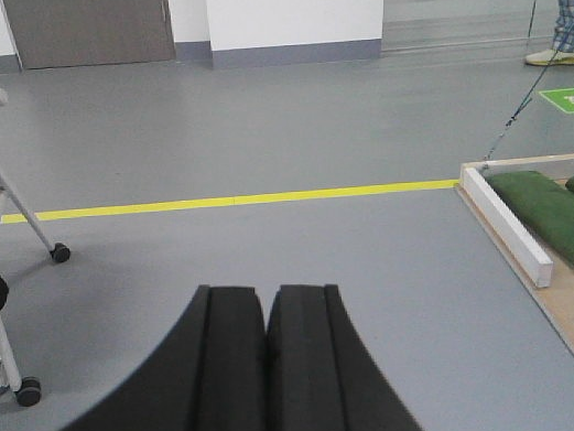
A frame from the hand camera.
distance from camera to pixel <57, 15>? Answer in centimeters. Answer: I'd say 312.0 cm.
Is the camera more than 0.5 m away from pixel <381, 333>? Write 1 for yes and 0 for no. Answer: 1
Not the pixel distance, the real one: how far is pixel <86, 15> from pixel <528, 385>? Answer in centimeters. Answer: Looks like 298.2 cm.
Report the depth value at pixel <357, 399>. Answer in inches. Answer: Around 3.6 in.
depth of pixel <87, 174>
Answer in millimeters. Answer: 2104 mm from the camera.
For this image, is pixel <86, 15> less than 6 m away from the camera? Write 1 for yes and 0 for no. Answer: 1
